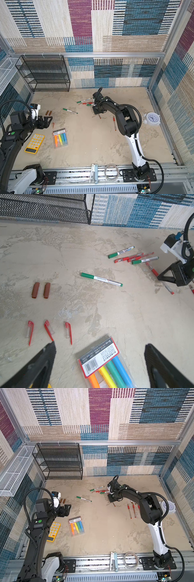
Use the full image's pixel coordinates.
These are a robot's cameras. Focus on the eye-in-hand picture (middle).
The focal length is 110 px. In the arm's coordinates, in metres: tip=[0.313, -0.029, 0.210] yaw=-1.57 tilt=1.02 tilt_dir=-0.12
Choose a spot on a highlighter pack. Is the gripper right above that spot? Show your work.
Highlighter pack: pixel (98, 361)
Spot straight below the gripper: (83, 355)
Offset right in the image ≈ 0.034 m
Offset up in the image ≈ -0.012 m
Image right, in the arm's axes = (cos(yaw), sin(yaw)) = (cos(-1.57), sin(-1.57)) = (0.001, -1.000)
Image up, in the arm's axes = (-sin(yaw), cos(yaw)) = (1.000, 0.001)
Move = offset right × image right + offset up × image up = 0.034 × (0.001, -1.000) + (-0.012) × (1.000, 0.001) = (-0.012, -0.034) m
New position = tip + move = (0.313, -0.029) + (-0.012, -0.034) = (0.301, -0.063) m
Distance to move = √((-0.012)² + (-0.034)²) = 0.036 m
Lined up (within 0.02 m)? 0.036 ≥ 0.02, so no
